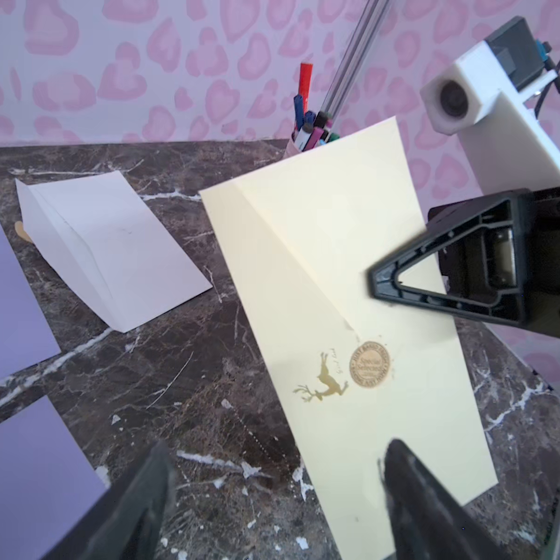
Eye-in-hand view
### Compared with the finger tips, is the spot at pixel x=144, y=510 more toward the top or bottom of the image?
bottom

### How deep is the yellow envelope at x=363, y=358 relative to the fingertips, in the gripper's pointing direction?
roughly 74 millimetres

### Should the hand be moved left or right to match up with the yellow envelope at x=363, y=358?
right

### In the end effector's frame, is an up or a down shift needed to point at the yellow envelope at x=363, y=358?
down

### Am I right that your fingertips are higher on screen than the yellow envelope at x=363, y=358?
no

